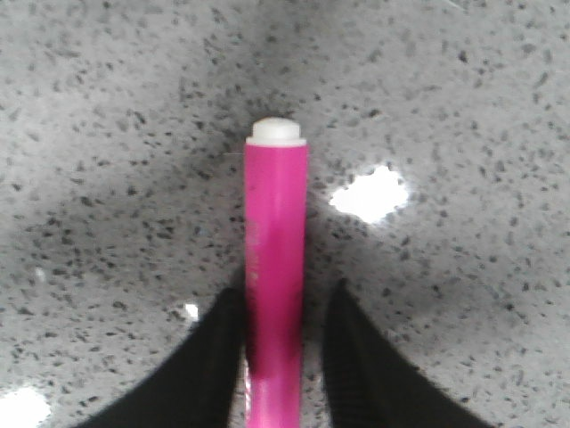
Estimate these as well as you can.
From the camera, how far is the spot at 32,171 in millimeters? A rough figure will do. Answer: 121 mm
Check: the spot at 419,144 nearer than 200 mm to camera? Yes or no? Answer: yes
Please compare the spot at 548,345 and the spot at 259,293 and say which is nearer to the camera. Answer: the spot at 259,293
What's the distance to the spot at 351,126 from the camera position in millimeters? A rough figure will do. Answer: 119 mm
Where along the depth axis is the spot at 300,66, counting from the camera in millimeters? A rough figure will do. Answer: 116 mm
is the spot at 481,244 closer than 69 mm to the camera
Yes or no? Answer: no
